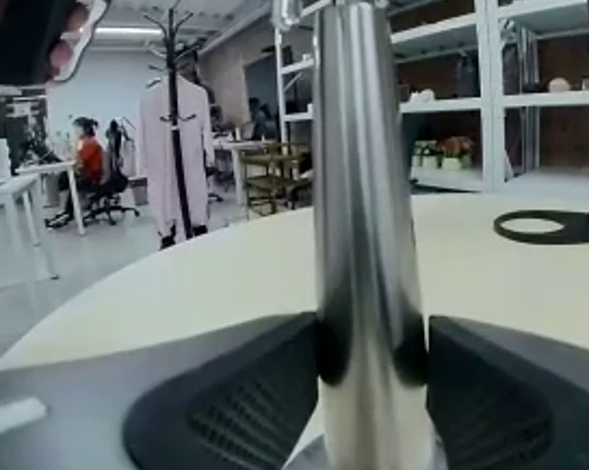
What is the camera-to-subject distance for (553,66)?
1.249m

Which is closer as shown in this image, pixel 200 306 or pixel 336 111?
pixel 336 111

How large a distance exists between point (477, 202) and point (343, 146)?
66.3 cm

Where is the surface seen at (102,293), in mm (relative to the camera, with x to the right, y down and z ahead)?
(-260, 86, 442)

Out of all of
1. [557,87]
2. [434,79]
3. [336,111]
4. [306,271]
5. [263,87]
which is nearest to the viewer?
[336,111]

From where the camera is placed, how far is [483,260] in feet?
1.290

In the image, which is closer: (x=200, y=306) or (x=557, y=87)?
(x=200, y=306)

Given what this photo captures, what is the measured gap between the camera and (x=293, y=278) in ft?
1.458

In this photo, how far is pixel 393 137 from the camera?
84mm

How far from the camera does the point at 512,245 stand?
413 mm

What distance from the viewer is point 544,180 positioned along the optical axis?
1.195 meters

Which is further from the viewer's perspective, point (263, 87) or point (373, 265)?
point (263, 87)

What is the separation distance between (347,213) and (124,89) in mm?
6018

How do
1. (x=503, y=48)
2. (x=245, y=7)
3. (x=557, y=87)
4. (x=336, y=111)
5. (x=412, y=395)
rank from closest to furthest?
(x=336, y=111)
(x=412, y=395)
(x=557, y=87)
(x=503, y=48)
(x=245, y=7)

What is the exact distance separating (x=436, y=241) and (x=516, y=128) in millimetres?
1650

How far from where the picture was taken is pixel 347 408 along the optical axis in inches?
4.30

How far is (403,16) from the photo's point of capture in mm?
1958

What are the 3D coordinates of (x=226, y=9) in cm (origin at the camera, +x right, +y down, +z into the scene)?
(-115.7, -317.9, 408.0)

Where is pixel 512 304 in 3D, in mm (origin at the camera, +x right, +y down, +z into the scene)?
(220, 83, 295)

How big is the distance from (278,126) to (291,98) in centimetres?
55.7

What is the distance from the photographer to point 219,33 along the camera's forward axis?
4384 mm
